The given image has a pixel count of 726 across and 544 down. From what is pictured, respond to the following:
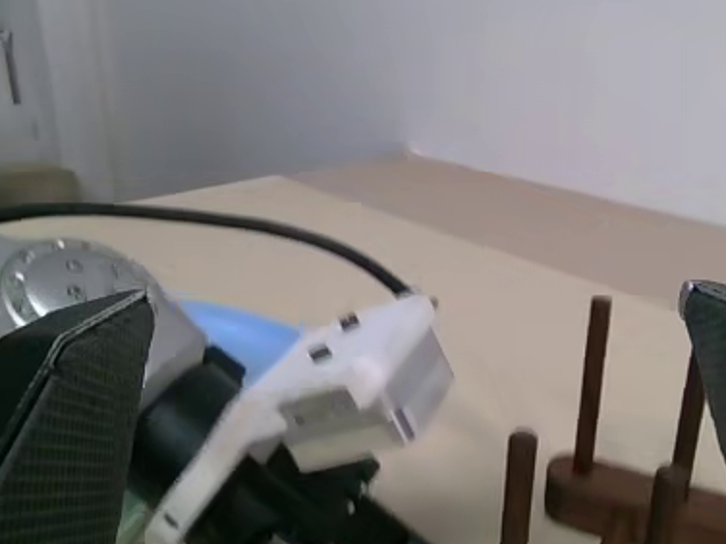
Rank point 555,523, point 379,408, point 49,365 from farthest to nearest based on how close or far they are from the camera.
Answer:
point 555,523
point 379,408
point 49,365

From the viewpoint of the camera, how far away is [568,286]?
56.0cm

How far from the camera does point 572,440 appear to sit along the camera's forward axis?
0.368 m

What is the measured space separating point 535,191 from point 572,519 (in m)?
0.550

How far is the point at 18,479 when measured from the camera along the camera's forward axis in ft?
0.209

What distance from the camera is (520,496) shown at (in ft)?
0.714

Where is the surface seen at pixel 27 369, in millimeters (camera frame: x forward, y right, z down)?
(72, -32, 9)

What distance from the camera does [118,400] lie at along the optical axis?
0.292 feet

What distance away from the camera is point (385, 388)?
19.4 centimetres

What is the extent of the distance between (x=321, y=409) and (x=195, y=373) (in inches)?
2.31

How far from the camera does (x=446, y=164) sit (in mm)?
935

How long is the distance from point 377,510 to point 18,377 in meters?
0.181

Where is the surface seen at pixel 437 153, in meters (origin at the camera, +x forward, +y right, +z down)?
(0.951, 0.092, -0.148)

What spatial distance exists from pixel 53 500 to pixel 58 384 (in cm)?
1.1

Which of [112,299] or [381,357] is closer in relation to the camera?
[112,299]

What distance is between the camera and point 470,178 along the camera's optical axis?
879mm

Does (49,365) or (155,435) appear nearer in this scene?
(49,365)

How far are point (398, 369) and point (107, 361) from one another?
120 mm

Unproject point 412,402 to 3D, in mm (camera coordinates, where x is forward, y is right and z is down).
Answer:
(204, 13, 35)

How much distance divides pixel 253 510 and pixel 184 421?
0.120ft

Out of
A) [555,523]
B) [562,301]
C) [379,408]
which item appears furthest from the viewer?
[562,301]

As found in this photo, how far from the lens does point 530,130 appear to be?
2.746 ft

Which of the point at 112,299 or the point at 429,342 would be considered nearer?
the point at 112,299
